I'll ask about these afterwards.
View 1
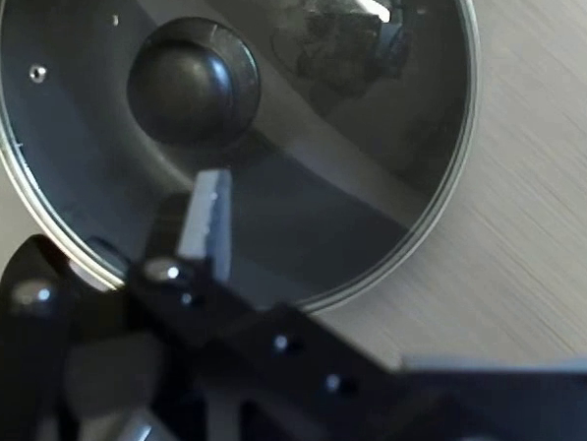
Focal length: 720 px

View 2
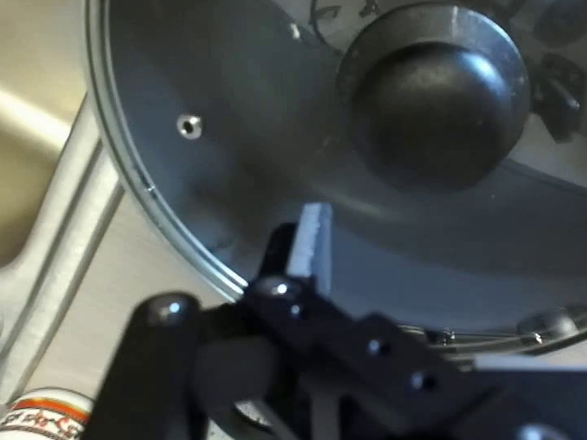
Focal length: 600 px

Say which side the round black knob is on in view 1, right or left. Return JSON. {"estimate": "left"}
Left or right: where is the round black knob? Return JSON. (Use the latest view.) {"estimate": "right"}
